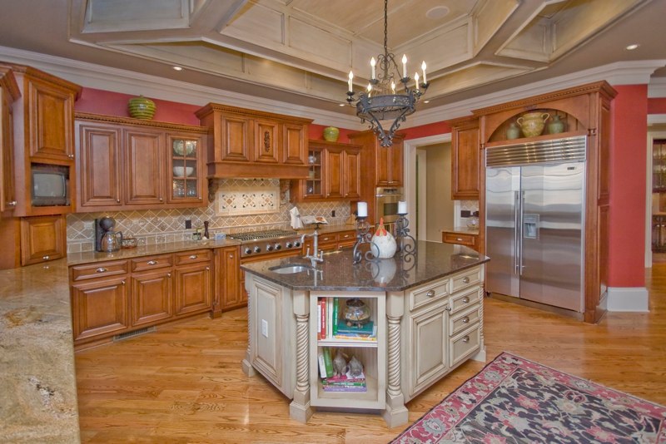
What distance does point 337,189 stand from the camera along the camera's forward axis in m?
5.57

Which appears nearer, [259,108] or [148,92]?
[148,92]

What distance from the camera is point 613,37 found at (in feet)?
10.5

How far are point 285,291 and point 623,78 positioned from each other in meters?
4.44

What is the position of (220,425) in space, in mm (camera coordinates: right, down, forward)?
(-703, 1269, 2178)

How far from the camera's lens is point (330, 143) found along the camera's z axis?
539 centimetres

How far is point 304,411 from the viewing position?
2.19 meters

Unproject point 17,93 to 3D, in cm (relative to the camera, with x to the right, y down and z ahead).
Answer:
(-232, -94, 256)

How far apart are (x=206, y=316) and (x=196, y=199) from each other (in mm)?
1373

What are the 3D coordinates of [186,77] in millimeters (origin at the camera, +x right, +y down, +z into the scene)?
(-1674, -1655, 4004)

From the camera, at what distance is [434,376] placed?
95.7 inches

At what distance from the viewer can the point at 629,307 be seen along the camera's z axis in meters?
4.11

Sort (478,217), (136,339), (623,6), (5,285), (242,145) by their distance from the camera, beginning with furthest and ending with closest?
1. (478,217)
2. (242,145)
3. (136,339)
4. (623,6)
5. (5,285)

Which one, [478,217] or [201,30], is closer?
[201,30]

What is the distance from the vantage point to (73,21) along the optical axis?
2730 millimetres

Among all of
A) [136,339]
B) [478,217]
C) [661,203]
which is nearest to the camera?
[136,339]

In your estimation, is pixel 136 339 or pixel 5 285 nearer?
pixel 5 285

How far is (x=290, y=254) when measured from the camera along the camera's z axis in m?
4.60

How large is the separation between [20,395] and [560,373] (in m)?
3.21

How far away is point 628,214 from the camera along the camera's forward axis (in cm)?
405

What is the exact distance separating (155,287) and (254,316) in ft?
5.07

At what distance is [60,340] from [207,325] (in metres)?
2.63

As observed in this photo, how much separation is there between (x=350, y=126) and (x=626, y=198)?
3971 mm
